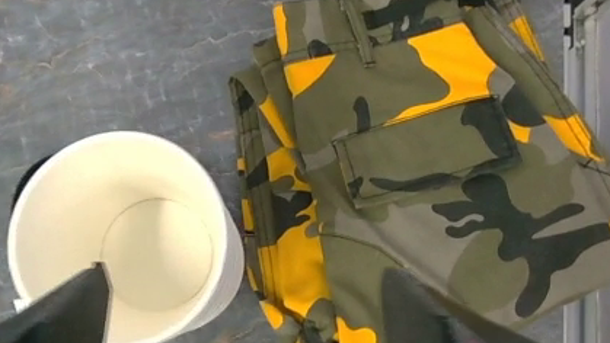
Straight-line distance, gripper fingertips to the camouflage cloth @ (x=428, y=141)? No need to be exact. Reply in plain English.
=> My estimate: 13 in.
